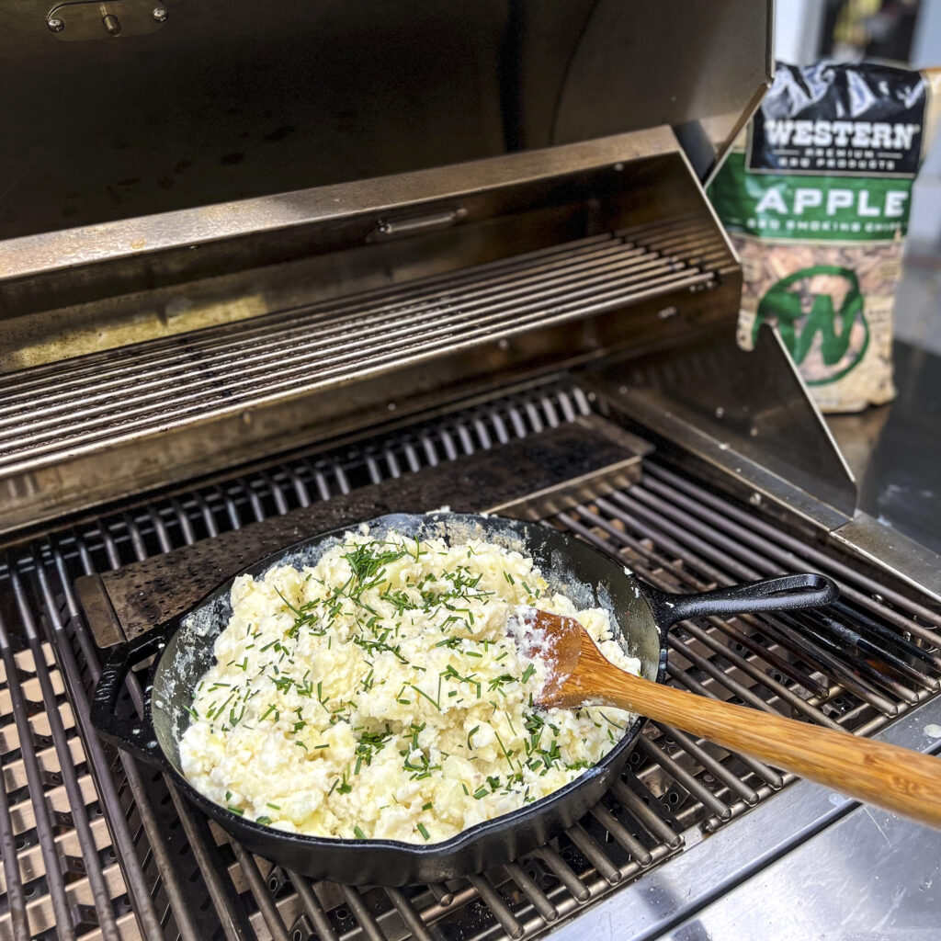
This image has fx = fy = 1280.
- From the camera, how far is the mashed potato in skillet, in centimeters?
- 75.1 cm
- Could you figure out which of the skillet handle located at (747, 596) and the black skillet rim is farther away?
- The skillet handle
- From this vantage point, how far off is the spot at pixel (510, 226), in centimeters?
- 105.6 cm
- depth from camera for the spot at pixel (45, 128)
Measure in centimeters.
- 77.0 cm
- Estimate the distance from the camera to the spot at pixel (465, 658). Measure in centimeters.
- 77.0 cm
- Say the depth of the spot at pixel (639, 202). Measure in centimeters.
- 104.0 cm
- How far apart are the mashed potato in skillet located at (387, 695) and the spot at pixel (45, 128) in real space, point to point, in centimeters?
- 39.6 cm
